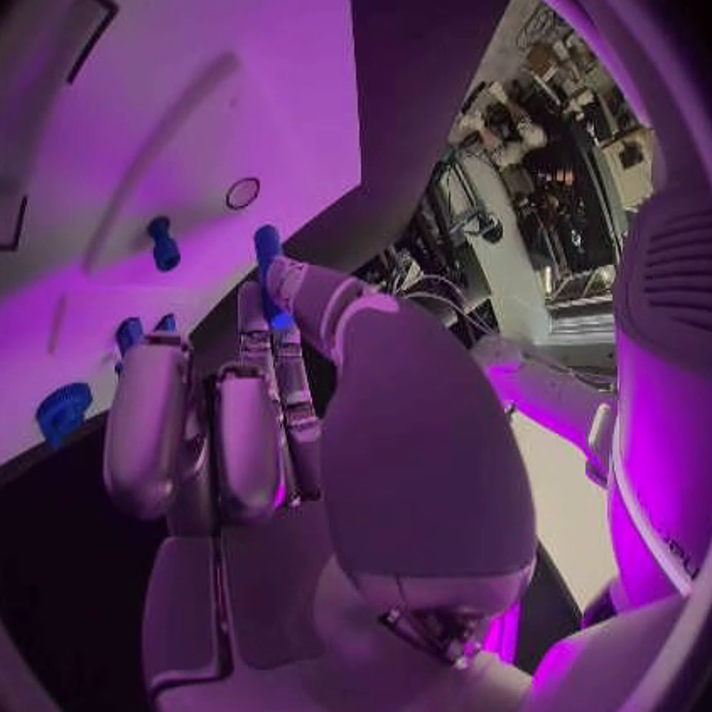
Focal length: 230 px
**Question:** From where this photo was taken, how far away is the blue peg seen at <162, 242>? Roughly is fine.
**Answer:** 0.08 m

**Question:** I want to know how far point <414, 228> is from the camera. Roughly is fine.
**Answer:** 0.52 m

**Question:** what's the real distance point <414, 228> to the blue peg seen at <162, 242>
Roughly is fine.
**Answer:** 0.54 m

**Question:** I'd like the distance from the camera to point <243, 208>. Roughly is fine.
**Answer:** 0.13 m

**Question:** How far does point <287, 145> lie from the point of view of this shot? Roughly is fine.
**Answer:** 0.11 m

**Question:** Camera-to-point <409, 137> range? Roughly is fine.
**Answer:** 0.17 m

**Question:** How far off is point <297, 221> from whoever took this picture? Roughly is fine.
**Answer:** 0.20 m

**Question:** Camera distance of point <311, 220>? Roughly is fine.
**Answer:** 0.21 m

